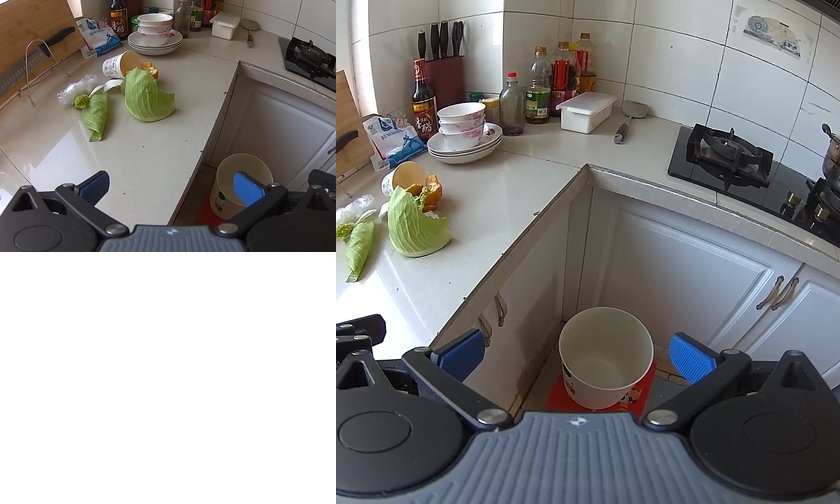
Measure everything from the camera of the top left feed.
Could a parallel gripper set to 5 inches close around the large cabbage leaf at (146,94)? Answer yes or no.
yes
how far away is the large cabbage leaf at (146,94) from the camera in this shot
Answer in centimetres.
approximately 34.6 centimetres
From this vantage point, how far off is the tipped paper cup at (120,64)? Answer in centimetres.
approximately 40.6 centimetres
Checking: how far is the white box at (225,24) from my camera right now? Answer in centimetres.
approximately 67.2 centimetres
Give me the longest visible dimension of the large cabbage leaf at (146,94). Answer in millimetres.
approximately 114 millimetres
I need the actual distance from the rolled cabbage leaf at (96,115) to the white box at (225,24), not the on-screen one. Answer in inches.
approximately 24.5 inches
